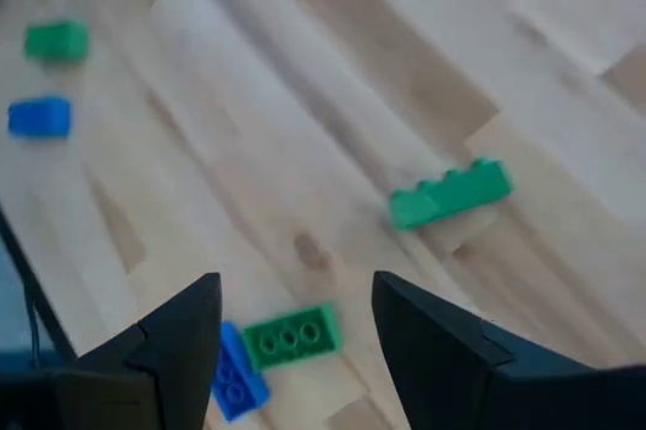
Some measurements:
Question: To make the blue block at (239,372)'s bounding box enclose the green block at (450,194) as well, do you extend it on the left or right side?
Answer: right

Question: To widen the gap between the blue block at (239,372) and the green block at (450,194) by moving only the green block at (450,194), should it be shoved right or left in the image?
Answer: right

